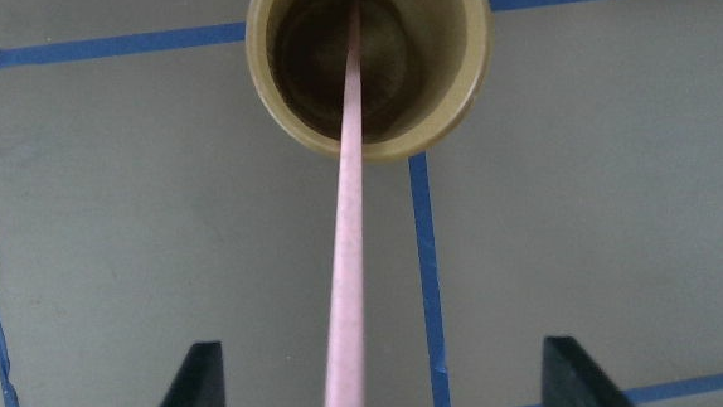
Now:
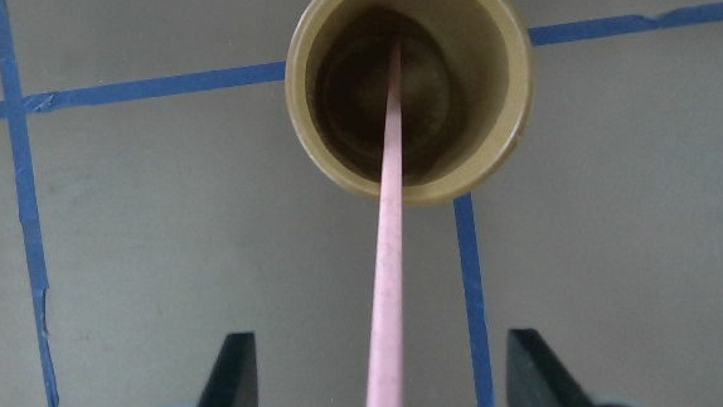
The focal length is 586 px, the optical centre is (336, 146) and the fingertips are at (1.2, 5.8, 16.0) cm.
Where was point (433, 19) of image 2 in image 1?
out of view
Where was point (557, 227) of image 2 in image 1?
[507, 188]
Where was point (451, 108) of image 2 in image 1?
[408, 71]
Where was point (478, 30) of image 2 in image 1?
out of view
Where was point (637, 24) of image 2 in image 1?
out of view
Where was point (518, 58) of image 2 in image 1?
[476, 18]
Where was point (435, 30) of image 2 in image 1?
out of view
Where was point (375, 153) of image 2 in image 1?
[333, 115]
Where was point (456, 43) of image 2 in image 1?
[415, 5]
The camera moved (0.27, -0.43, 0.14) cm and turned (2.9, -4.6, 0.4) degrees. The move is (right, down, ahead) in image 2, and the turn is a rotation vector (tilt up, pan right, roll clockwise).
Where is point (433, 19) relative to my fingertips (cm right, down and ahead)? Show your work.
In image 1: out of view, so can't triangulate
Depth by eye: about 25.5 cm
Right of the camera = (x - centre x) * depth / focal length = (433 - 336) * 25.5 / 586 = 4.2 cm
Down from the camera = (y - centre y) * depth / focal length = (19 - 146) * 25.5 / 586 = -5.5 cm
From the fingertips = (right, down, depth) - fingertips = (4.2, -5.5, 25.5) - (1.2, 5.8, 16.0) = (3.0, -11.3, 9.5) cm
Would closing now pinch that exact spot? no
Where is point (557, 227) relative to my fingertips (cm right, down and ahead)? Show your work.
In image 1: (507, 188)
Lens distortion: small
Without the rotation = (507, 188) rotated by (-2.9, 4.6, -0.4) degrees = (561, 218)
Shift in y = 218 - 227 = -9 px, too small to triangulate
Depth by eye: about 31.7 cm
Right of the camera = (x - centre x) * depth / focal length = (557 - 336) * 31.7 / 586 = 12.0 cm
Down from the camera = (y - centre y) * depth / focal length = (227 - 146) * 31.7 / 586 = 4.4 cm
From the fingertips = (right, down, depth) - fingertips = (12.0, 4.4, 31.7) - (1.2, 5.8, 16.0) = (10.8, -1.4, 15.7) cm
Would closing now pinch that exact spot? no
